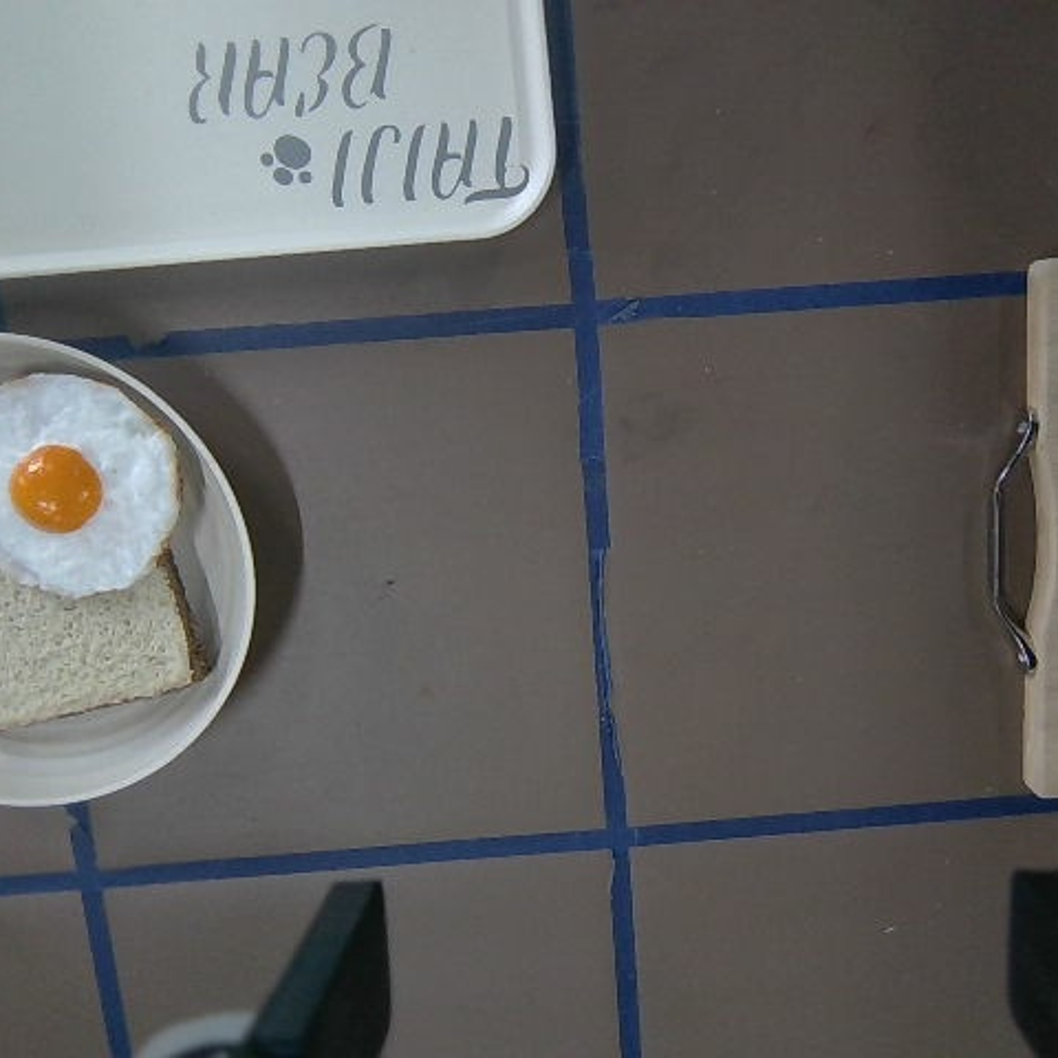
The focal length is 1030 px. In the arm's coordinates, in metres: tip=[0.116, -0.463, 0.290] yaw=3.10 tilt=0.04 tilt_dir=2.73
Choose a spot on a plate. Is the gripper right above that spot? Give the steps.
Plate: pixel (73, 759)
Going straight down, the gripper lands at: (622, 578)
Error right in the picture ≈ -0.239 m
Error up in the picture ≈ -0.070 m
Picture right, in the arm's axes = (cos(yaw), sin(yaw)) = (cos(3.10), sin(3.10)) = (-0.999, 0.042)
Picture up, in the arm's axes = (-sin(yaw), cos(yaw)) = (-0.042, -0.999)
Move = error right × picture right + error up × picture up = -0.239 × (-0.999, 0.042) + (-0.070) × (-0.042, -0.999) = (0.242, 0.060) m
New position = tip + move = (0.116, -0.463) + (0.242, 0.060) = (0.358, -0.403) m
Length of the move = √(0.242² + 0.060²) = 0.249 m
Lined up (within 0.02 m)? 0.249 ≥ 0.02, so no
